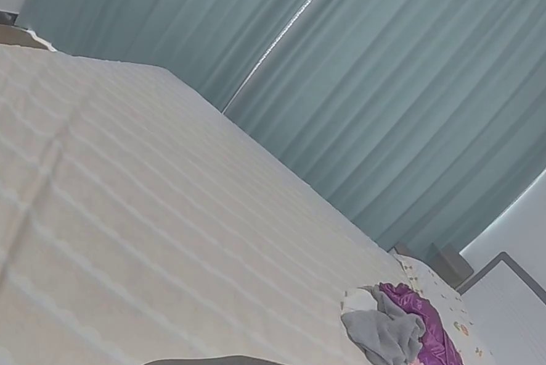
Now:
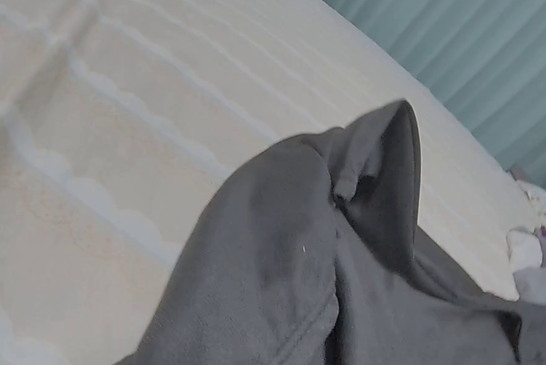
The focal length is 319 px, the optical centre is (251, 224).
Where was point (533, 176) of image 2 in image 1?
[415, 251]
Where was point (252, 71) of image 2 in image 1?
[147, 189]
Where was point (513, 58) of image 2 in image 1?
[386, 155]
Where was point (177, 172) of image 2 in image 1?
[100, 242]
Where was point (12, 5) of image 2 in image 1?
[17, 145]
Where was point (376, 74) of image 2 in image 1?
[252, 180]
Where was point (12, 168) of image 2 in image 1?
[31, 234]
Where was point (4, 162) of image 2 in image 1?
[28, 231]
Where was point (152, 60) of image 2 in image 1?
[90, 185]
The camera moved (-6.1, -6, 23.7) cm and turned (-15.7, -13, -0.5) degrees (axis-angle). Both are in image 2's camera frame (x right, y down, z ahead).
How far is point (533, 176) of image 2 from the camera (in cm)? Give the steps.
Match in image 1: (415, 251)
Lens distortion: too large to triangulate
Depth ≈ 134.7 cm
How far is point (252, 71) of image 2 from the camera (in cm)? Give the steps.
Match in image 1: (147, 189)
Lens distortion: too large to triangulate
Depth ≈ 31.4 cm
